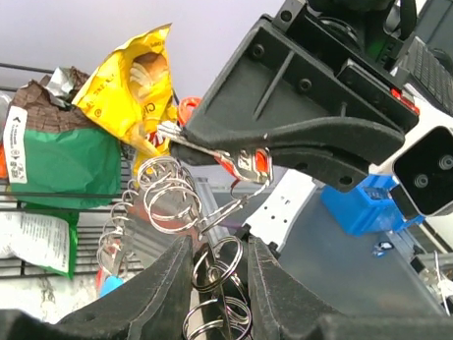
Question: Checking alignment with the white tag at pixel (16, 120): does the arm go left or right?
Answer: left

Question: Checking alignment with the yellow bag at pixel (126, 97): does the arm go left or right?
Answer: left

Question: What is the remaining forward travel for the fingers to reach the white tag at pixel (16, 120)? Measure in mm. Number only.
Answer: 245

Question: How far forward is the yellow bag at pixel (126, 97), measured from the fingertips along where the gripper points? Measure in mm. Number only.
Answer: 307

